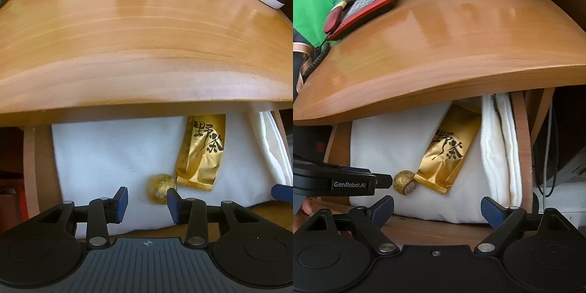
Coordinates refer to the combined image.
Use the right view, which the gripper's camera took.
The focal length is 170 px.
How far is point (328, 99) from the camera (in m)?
0.163
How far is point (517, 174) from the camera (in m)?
0.149
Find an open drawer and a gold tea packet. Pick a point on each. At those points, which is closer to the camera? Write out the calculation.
Open drawer: at (525, 144), depth ≈ 15.6 cm
Gold tea packet: at (450, 153), depth ≈ 23.2 cm
Depths: 15.6 < 23.2
Answer: open drawer
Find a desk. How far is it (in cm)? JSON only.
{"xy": [436, 56], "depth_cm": 12.0}
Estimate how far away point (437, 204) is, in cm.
23.1
